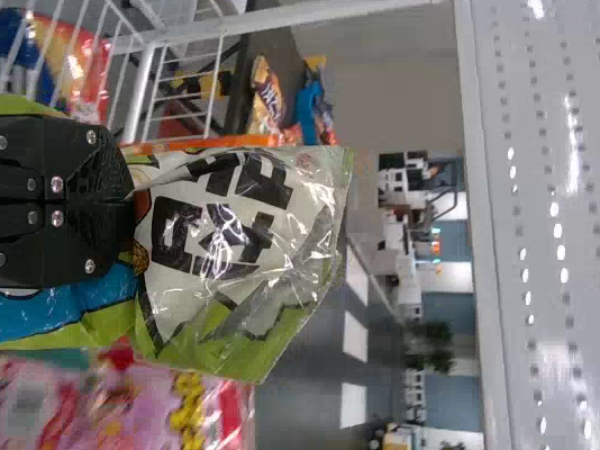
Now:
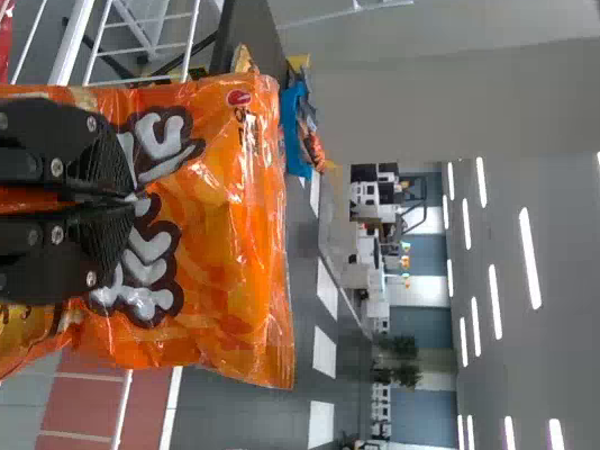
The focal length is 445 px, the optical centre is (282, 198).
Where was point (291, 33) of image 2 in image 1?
[308, 36]
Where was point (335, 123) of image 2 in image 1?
[353, 117]
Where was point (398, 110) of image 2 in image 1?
[411, 103]
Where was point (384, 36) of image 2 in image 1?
[394, 35]
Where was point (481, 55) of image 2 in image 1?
hidden
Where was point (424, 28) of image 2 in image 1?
[431, 26]
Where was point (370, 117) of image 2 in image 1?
[385, 110]
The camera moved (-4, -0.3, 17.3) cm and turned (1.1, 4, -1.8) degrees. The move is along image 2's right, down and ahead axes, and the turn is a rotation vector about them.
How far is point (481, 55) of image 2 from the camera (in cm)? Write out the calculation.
In image 1: hidden, so can't triangulate
Estimated depth ≈ 169.3 cm
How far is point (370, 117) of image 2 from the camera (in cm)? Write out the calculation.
In image 1: (385, 110)
Lens distortion: small
Without the rotation = (385, 110) rotated by (-1.1, -4, 1.8) degrees = (355, 123)
Shift in x = 355 − 370 = -15 px
Pixels from centre = 355 − 282 = 73 px
Depth = (focal length × move right − pixels from centre × move ahead) ÷ shift = (445 × (-4) − 73 × 17.3) ÷ (-15) = (-1780 − 1262.9) ÷ (-15) = -3042.9 ÷ (-15) = 202.9 cm
